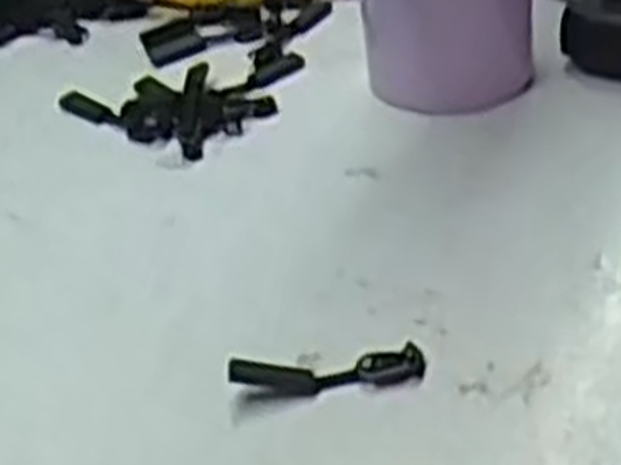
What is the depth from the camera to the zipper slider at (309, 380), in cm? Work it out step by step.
Opposite edges: (228, 381), (425, 365)
Real size across the view ~ 5.5 cm
Size in pixels = sqrt((425 - 228)**2 + (381 - 365)**2) = 198 px
Focal length ~ 1260 px
Distance from the camera = focal length * real size / size in pixels = 1260 * 5.5 / 198 = 35.0 cm
